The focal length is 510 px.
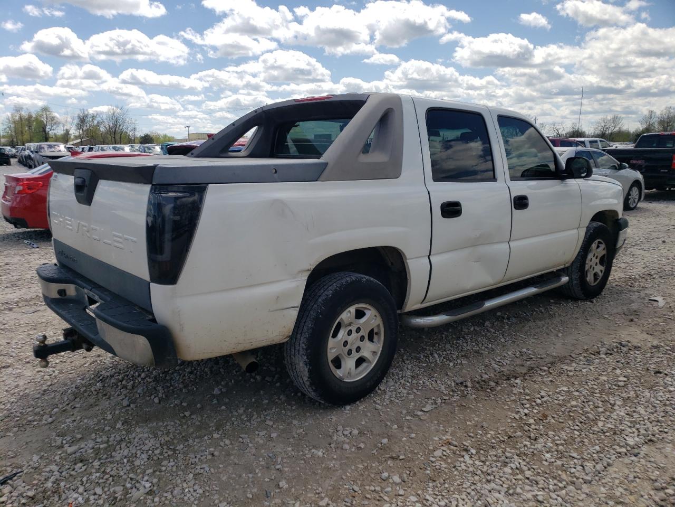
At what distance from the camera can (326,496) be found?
8.18ft

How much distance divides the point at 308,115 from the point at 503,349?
2.48 meters

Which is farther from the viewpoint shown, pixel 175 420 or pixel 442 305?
pixel 442 305

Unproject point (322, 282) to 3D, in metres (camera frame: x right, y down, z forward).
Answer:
(-0.09, 0.17, 3.05)

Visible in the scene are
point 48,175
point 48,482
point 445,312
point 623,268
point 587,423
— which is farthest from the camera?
point 48,175

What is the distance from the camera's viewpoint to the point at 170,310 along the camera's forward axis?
8.14ft

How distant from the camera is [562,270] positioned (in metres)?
5.41

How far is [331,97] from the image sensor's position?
3.74 meters

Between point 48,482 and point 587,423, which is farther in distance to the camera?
point 587,423

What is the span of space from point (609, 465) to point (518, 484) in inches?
22.1

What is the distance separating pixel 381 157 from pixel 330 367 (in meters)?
1.35

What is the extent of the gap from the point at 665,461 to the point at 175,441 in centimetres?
268

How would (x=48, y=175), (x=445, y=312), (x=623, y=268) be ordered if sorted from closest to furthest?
(x=445, y=312) < (x=623, y=268) < (x=48, y=175)

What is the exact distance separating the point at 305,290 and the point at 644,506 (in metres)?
2.02

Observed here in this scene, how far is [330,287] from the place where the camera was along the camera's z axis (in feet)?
9.84

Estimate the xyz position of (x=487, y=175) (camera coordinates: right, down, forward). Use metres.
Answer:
(1.16, -0.61, 3.97)

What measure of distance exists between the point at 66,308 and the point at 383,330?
2.01 metres

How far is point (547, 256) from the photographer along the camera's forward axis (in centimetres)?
462

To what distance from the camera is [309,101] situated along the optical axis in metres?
3.90

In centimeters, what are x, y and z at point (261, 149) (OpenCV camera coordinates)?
(-65, -88, 438)

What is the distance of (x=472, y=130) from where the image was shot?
3.98 m

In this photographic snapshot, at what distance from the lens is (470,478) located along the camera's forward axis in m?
2.62
